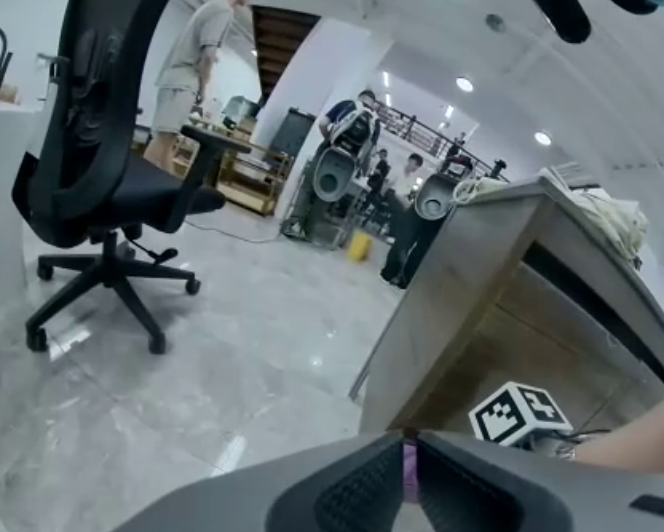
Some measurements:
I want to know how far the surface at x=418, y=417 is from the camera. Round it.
About 30 centimetres
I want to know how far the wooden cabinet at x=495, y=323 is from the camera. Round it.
About 25 centimetres
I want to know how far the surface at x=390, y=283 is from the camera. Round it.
About 239 centimetres
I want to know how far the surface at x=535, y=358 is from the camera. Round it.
About 24 centimetres
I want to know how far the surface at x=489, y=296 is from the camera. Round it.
About 24 centimetres
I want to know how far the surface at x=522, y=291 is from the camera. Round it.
About 23 centimetres
